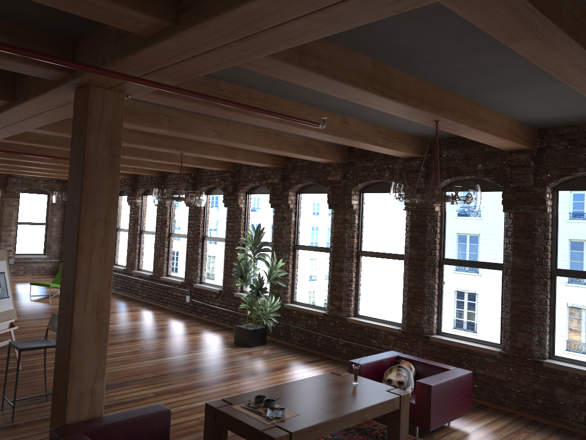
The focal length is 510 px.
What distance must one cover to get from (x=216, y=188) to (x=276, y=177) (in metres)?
2.41

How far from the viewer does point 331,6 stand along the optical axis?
2.25 meters

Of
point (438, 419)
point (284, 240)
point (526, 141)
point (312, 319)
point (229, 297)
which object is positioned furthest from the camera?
point (229, 297)

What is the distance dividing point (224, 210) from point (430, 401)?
674 centimetres

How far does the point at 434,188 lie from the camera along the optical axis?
14.0 ft

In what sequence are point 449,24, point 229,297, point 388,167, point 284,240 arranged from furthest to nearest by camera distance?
point 229,297, point 284,240, point 388,167, point 449,24

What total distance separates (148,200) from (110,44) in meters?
10.4

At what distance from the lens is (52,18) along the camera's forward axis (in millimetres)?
3364

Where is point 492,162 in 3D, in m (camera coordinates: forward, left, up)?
(6.42, -2.52, 0.42)

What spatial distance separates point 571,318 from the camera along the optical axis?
5820 mm

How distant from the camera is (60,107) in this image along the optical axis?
4.73 meters

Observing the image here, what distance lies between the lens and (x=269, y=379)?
270 inches

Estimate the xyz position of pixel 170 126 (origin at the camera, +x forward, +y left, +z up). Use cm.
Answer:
(595, 143, 82)

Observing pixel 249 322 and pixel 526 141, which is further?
pixel 249 322

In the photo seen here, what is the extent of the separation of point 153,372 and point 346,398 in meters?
3.35

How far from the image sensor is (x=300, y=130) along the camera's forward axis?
17.9ft

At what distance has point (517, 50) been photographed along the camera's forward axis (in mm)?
2787

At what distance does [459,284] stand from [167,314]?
6.75 m

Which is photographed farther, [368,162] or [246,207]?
[246,207]

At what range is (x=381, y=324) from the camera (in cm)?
755

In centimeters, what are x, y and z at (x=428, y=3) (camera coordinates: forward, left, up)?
(217, -58, 83)

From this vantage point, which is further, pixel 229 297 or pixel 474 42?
pixel 229 297

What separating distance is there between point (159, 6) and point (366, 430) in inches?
179
